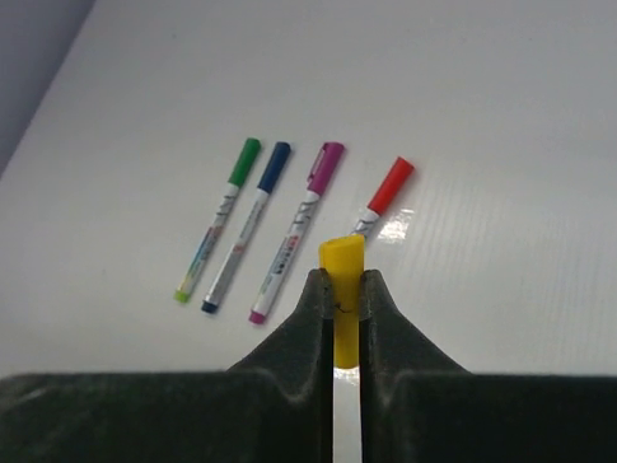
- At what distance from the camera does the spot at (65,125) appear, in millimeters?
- about 633 millimeters
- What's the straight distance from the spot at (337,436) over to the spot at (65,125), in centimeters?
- about 53.0 centimeters
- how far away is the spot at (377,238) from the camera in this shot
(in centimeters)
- about 32.1 centimeters
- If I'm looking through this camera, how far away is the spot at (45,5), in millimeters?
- about 715 millimeters
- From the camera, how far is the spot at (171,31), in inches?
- about 22.9 inches
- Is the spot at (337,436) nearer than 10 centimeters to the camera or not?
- no
